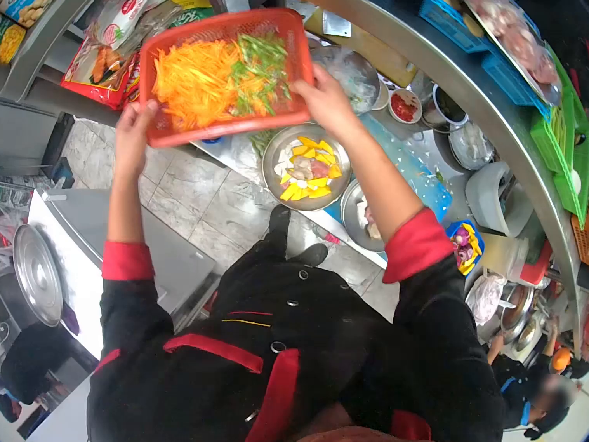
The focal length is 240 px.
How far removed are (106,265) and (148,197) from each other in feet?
4.456

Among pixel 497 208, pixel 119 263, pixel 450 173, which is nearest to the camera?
pixel 119 263

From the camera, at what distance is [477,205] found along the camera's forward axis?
0.617 m

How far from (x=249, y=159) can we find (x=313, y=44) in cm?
41.3

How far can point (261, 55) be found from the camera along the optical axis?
37.1 centimetres

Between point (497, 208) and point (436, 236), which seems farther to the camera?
point (497, 208)

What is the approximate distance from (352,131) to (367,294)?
4.937 ft

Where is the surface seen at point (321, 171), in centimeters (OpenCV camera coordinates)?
(6.7, -12.3, 58.5)

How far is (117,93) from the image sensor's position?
1.204 ft

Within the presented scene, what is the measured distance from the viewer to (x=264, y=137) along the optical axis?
0.614m

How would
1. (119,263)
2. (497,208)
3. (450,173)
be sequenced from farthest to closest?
1. (450,173)
2. (497,208)
3. (119,263)

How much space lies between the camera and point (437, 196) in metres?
0.642

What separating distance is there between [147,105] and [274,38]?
0.265 meters

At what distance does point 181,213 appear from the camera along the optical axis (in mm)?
1486

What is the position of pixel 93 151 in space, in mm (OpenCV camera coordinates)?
(-1632, -562, 1368)

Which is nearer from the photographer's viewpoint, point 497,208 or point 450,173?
point 497,208

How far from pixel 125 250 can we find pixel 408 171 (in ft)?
2.333

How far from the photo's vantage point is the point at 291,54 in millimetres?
366

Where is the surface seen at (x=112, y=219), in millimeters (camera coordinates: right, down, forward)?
(-290, -2, 302)

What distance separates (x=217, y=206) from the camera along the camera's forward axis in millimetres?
1467

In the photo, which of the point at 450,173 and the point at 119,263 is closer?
the point at 119,263

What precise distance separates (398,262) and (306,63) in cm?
34.1

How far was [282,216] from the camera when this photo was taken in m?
1.430
